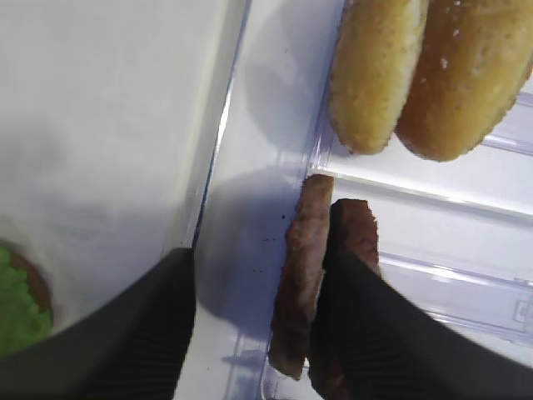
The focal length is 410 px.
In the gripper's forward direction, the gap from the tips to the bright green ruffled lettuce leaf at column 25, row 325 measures 7.7 centimeters.
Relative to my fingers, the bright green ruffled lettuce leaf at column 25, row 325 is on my left.
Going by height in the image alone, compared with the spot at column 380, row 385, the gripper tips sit higher.
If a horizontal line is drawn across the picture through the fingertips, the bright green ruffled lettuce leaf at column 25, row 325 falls below it.
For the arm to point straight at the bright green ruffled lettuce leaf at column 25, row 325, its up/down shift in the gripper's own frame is 8.4 centimeters down.
